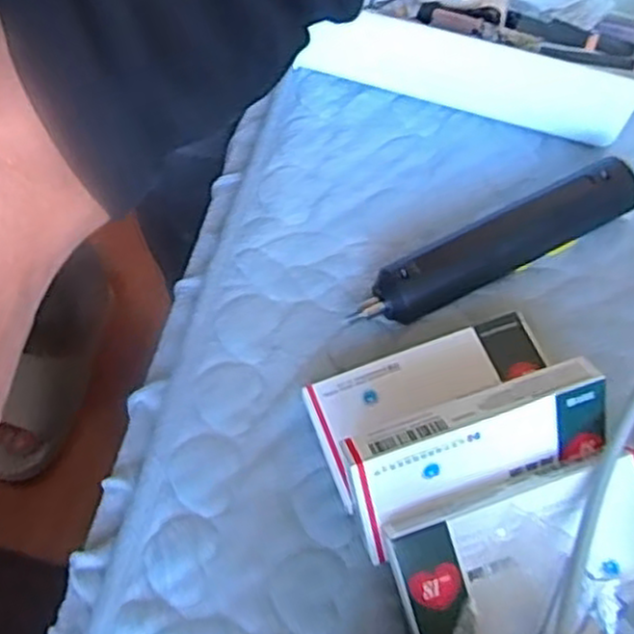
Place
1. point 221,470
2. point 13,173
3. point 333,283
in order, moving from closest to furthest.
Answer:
point 13,173 < point 221,470 < point 333,283

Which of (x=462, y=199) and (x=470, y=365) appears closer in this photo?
(x=470, y=365)

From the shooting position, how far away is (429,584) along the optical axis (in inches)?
13.11

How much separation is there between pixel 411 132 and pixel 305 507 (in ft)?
0.82

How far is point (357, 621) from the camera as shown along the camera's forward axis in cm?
35.9

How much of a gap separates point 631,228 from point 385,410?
19.4 centimetres

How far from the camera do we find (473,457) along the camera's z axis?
1.136ft

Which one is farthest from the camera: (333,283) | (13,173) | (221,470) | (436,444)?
(333,283)

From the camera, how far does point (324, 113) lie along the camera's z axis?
0.50m

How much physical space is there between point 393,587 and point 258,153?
27.3 centimetres

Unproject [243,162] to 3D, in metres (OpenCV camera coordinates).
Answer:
(-0.047, -0.099, 0.489)

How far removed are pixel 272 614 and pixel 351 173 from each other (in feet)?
0.86

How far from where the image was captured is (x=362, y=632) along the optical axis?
0.36 metres

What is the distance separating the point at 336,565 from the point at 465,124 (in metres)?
0.28

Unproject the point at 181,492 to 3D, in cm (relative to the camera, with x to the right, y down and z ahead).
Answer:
(-6.7, 8.8, 37.8)

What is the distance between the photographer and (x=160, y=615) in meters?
0.35

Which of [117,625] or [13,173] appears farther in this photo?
[117,625]

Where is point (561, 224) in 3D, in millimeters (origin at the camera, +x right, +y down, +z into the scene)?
(147, -55, 456)

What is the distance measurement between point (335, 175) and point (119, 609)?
27.6 centimetres

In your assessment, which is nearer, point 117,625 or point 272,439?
point 117,625

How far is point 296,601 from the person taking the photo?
14.38 inches

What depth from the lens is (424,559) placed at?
33.5 centimetres

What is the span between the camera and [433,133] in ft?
1.61
